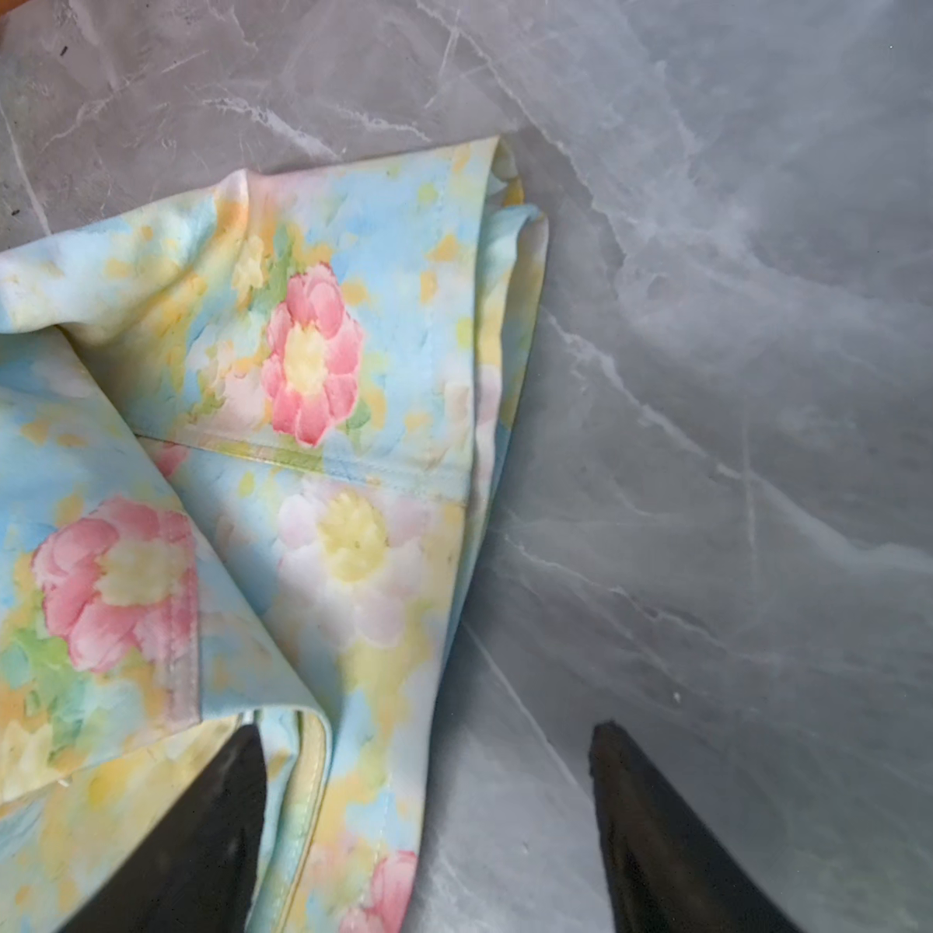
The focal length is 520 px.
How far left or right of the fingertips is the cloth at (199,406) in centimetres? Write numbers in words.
Left by eight centimetres
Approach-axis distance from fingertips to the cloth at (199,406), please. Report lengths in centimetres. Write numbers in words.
Eleven centimetres
